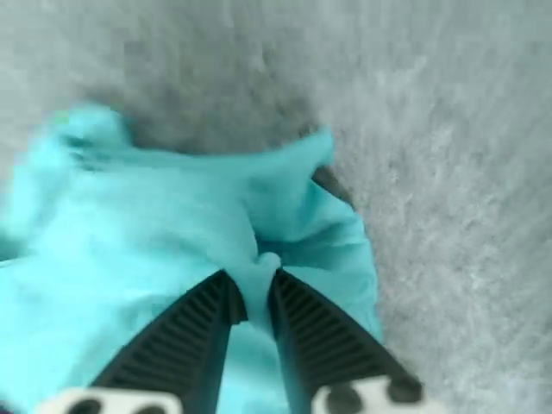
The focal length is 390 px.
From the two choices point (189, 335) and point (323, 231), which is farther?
point (323, 231)

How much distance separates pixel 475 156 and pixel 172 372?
0.499 feet

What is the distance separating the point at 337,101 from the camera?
0.168 metres

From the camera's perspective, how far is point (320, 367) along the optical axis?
0.278 feet

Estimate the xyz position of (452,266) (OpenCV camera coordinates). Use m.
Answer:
(0.085, 0.028, 0.187)

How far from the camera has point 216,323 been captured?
0.102m

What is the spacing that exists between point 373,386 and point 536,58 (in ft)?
0.502

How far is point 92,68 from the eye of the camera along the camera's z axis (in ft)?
0.555

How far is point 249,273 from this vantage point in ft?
0.421

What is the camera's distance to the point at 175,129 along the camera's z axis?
0.576 feet

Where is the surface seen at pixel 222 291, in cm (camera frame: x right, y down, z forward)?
(-1.5, 2.5, 11.5)

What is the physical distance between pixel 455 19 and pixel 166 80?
121 mm

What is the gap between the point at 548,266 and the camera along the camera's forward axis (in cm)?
18.4

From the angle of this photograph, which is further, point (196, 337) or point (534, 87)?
point (534, 87)

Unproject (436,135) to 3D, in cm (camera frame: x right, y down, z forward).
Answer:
(7.1, -3.1, 17.0)

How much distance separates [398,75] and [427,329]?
0.124 m

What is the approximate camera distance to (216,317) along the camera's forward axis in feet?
0.339

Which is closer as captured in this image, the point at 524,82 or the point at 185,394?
the point at 185,394

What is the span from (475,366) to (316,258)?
0.364ft

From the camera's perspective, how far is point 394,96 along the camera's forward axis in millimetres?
166
